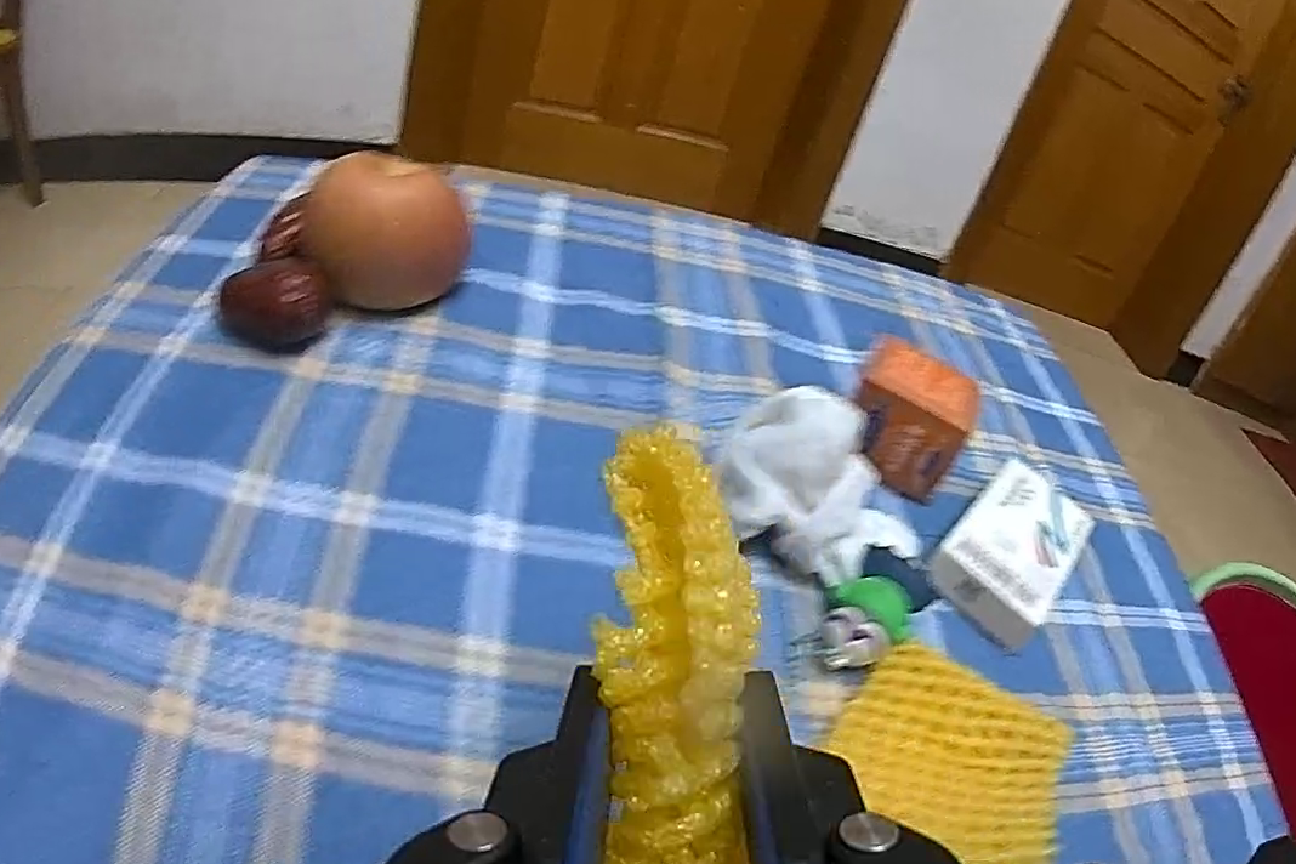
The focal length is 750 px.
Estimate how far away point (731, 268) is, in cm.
40.5
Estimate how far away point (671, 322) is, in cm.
35.0
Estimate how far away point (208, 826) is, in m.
0.14
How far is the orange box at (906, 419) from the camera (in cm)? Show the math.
Real size ≈ 4.8 cm
Edges: (855, 391), (960, 449)
Size in the image = √((960 − 855)² + (449 − 391)²) = 120 px
Depth = focal length × real size / size in the image = 750 × 4.8 / 120 = 30.0 cm
